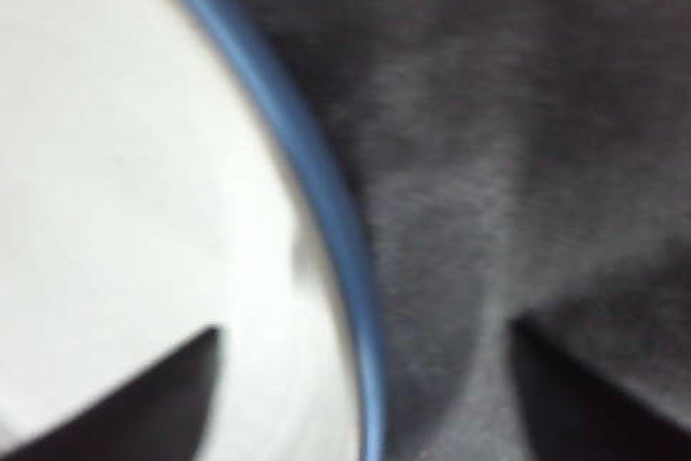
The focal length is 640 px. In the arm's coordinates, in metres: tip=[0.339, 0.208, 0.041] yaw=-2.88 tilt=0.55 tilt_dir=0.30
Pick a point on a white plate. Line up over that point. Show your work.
White plate: pixel (70, 164)
Going straight down, the gripper lands at: (386, 328)
Gap right in the image: about -0.084 m
Gap up in the image: about 0.020 m
Image right, in the arm's axes = (cos(yaw), sin(yaw)) = (cos(-2.88), sin(-2.88)) = (-0.966, -0.259)
Image up, in the arm's axes = (-sin(yaw), cos(yaw)) = (0.259, -0.966)
Move = gap right * image right + gap up * image up = -0.084 * (-0.966, -0.259) + 0.020 * (0.259, -0.966) = (0.086, 0.002) m
Goal = tip + move = (0.339, 0.208) + (0.086, 0.002) = (0.425, 0.210) m
Length of the move = sqrt(0.086^2 + 0.002^2) = 0.086 m
Lined up to begin with (within 0.02 m)? 0.086 >= 0.02, so no
